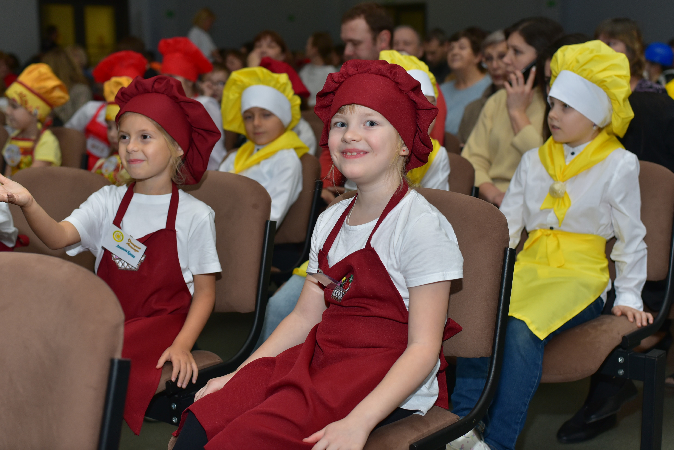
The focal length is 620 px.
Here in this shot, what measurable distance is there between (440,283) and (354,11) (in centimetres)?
267

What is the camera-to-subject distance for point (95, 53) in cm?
1032

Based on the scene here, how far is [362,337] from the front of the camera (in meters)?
1.26

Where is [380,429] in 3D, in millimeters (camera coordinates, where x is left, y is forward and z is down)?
(-83, 1183, 393)

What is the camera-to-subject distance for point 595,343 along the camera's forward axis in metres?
1.63

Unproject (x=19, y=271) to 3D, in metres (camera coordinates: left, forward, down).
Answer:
(0.50, 0.97, 0.07)

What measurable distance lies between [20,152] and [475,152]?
8.13 ft

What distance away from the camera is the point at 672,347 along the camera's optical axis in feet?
9.26

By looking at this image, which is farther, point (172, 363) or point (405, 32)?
point (405, 32)

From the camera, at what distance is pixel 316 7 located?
12172mm

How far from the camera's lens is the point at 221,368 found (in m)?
1.57

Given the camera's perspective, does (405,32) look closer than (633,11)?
Yes

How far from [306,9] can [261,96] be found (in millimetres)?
10012

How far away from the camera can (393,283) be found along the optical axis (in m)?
1.28

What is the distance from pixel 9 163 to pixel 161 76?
220cm

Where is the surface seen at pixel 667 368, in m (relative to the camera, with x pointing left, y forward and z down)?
(-1.36, 2.54, 0.59)

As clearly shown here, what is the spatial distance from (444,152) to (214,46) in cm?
736

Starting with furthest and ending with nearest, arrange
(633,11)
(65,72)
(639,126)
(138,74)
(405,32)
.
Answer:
1. (633,11)
2. (65,72)
3. (405,32)
4. (138,74)
5. (639,126)

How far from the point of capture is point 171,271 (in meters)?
1.64

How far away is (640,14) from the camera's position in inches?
371

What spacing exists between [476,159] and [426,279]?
5.70 ft

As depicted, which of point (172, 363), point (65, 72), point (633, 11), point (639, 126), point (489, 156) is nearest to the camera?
point (172, 363)

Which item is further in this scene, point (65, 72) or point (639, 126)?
point (65, 72)
